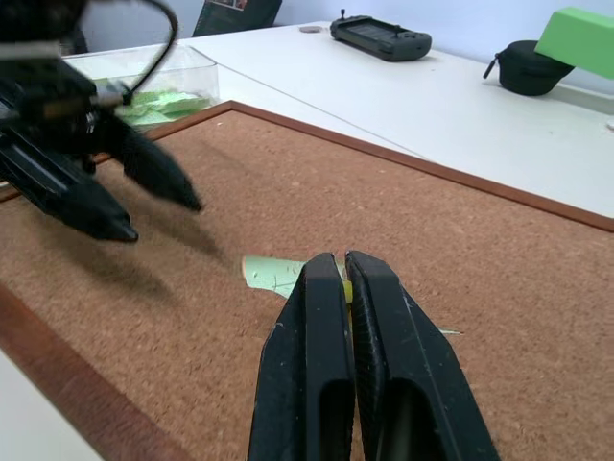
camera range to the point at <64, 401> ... 15 cm
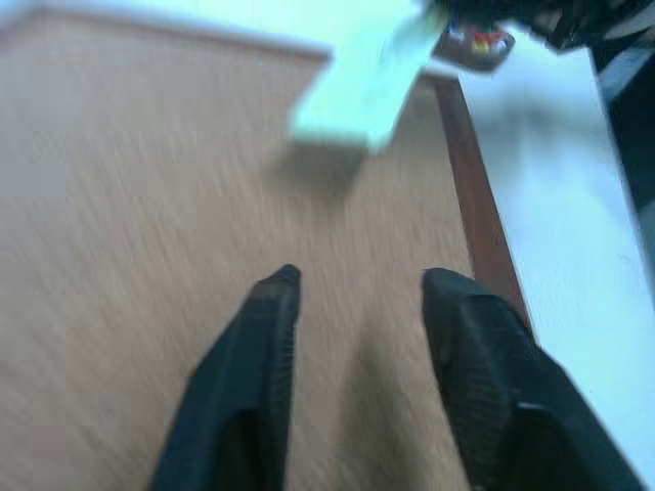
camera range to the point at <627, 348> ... 16 cm
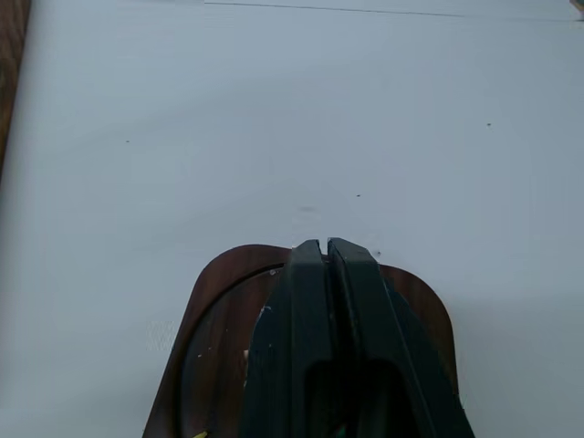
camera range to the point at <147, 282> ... 13 cm
